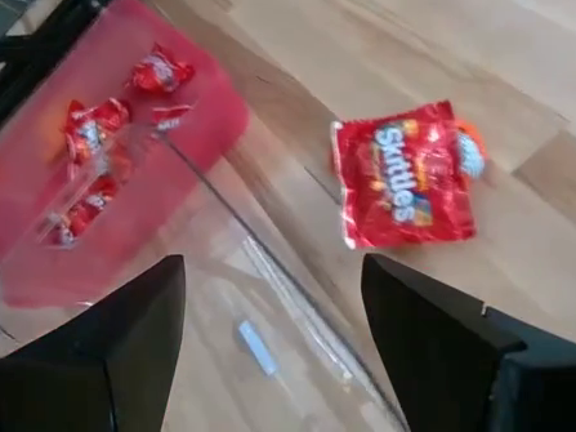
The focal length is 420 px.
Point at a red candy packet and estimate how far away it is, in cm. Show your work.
Pixel: (396, 150)
Endpoints: (388, 118), (411, 243)
Size in the image = √((411 - 388)² + (243 - 118)²) = 127 px
Physical size ≈ 7.8 cm
Depth = focal length · physical size / size in the image = 420 · 7.8 / 127 = 25.8 cm
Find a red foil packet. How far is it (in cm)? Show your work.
Pixel: (161, 72)
Endpoints: (150, 92), (173, 56)
Size in the image = √((173 - 150)² + (92 - 56)²) = 43 px
Physical size ≈ 4.3 cm
Depth = focal length · physical size / size in the image = 420 · 4.3 / 43 = 42.0 cm
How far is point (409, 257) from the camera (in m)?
0.260
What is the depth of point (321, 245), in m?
0.290
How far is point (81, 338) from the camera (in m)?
0.063
